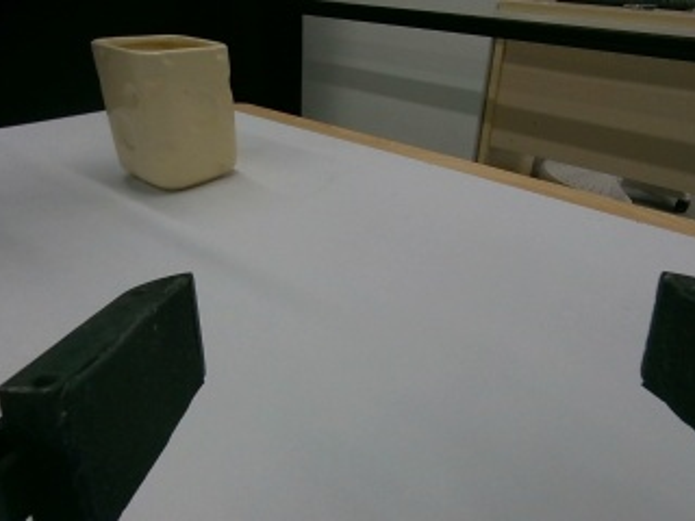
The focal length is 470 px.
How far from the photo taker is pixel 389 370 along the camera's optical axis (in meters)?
0.228

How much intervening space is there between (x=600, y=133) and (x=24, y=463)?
1.533 m

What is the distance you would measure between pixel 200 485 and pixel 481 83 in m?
1.491

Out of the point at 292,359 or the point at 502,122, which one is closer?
the point at 292,359

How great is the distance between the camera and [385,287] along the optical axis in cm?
28.9

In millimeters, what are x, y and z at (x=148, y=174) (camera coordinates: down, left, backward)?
(-70, 161, -396)

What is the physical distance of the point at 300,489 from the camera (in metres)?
0.175

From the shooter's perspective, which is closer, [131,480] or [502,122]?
[131,480]

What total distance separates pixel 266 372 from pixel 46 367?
0.167m

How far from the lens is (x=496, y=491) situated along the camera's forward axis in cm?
17.2

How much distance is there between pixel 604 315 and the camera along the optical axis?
0.870ft

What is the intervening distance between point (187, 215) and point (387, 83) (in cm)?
144.1

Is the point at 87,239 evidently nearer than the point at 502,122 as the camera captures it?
Yes

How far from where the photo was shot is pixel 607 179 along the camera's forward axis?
1.760 meters

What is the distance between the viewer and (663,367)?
0.085 metres

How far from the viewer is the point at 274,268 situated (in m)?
0.307

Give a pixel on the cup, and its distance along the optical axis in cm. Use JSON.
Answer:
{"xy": [170, 107], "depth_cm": 36.8}

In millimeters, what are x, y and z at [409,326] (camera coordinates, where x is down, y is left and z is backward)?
(36, -34, -256)
